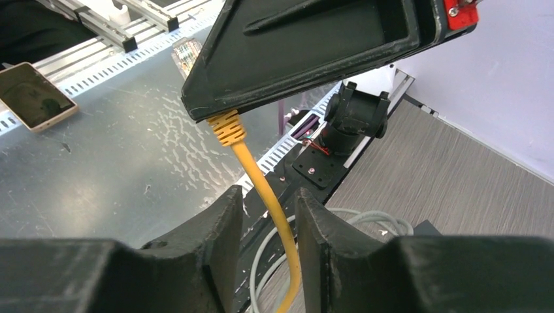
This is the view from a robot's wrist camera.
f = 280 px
1. Give me the depth of the phone seen at [33, 94].
[A] 11cm
[B] 23cm
[C] 49cm
[D] 5cm
C
2. Which is nearer to us in this shot, point [28, 231] or point [134, 35]?
[A] point [134, 35]
[B] point [28, 231]
B
3. Is point [287, 171] more distant from the camera than 80cm?
[A] Yes
[B] No
B
4. Point [134, 143] is how far from the camera?
[A] 47cm
[B] 151cm
[C] 85cm
A
5. Point [134, 143] and the phone seen at [33, 94]: distance?
[A] 11cm
[B] 6cm
[C] 21cm
C
